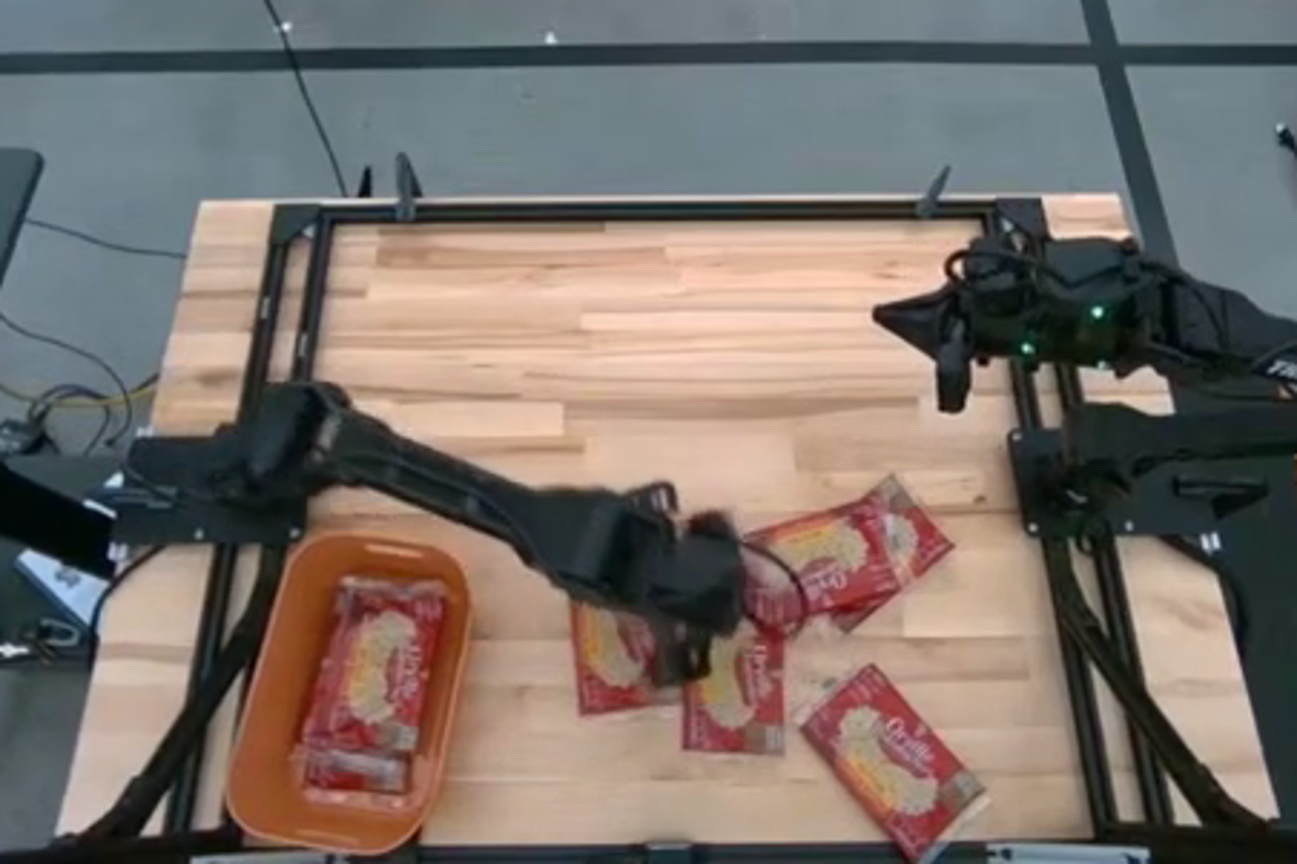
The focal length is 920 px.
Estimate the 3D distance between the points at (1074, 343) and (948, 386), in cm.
10.8
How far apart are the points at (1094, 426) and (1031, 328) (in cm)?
22.9
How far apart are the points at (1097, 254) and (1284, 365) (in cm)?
18.4
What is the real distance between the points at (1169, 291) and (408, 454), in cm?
59.8
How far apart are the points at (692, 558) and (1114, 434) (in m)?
0.466
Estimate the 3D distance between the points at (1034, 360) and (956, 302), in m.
0.084
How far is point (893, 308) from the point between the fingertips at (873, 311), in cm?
1.8
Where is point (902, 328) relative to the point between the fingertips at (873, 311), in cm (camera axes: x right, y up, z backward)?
2.1, -1.6, 2.1
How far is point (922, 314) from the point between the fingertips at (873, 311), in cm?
5.2
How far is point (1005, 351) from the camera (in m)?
0.769
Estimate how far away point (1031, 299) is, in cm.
75.9
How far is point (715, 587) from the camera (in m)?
0.679
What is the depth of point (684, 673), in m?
0.789
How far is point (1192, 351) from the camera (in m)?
0.691
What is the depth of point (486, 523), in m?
0.665
